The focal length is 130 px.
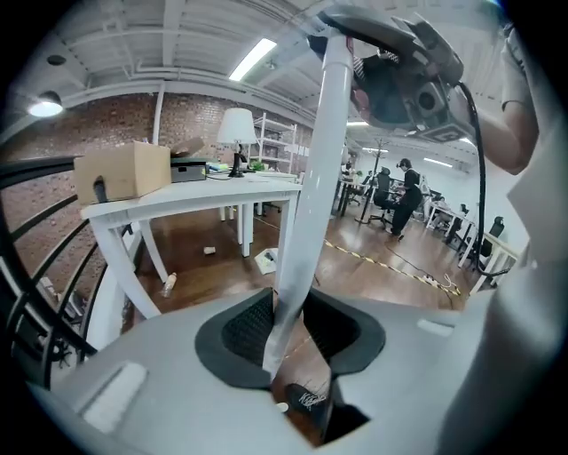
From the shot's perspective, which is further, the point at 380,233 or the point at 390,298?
the point at 380,233

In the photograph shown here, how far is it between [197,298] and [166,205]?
0.73 m

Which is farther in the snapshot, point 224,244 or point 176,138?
point 176,138

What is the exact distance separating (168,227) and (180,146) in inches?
63.65

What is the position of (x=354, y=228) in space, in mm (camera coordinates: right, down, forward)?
(1279, 127, 2294)

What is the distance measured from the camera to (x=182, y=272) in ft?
2.92

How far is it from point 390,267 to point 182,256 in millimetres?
2212

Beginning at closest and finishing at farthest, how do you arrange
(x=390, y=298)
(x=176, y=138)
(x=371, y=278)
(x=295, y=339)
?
1. (x=295, y=339)
2. (x=390, y=298)
3. (x=371, y=278)
4. (x=176, y=138)

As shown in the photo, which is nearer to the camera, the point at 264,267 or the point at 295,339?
the point at 295,339

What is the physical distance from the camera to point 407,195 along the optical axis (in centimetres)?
196.8

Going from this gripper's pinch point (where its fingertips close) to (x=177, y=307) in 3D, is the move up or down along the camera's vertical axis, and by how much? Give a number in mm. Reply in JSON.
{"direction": "down", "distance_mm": 489}

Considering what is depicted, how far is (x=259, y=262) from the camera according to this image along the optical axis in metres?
1.17

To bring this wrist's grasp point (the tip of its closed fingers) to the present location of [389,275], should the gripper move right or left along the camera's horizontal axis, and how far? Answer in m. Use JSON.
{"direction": "right", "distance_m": 1.106}

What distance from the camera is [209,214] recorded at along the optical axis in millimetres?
2036

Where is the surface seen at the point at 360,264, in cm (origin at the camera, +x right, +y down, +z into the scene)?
(83.4, 46.9, 132.0)

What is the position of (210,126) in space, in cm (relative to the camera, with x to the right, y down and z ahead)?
(-161.9, -207.8, 231.3)

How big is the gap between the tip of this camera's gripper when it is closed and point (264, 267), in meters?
1.09

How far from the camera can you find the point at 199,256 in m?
1.11

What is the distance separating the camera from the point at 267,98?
2745mm

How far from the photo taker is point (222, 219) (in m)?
1.85

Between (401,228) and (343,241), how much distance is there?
1.55 m

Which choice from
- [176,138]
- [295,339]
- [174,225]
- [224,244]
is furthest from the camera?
[176,138]

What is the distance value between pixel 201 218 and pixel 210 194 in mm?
1839

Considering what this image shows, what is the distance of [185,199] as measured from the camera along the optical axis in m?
0.33

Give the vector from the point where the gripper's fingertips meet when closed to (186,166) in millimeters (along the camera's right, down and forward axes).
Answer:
(-405, -277, 334)

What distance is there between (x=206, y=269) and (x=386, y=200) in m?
3.39

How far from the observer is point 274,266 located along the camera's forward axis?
1.15m
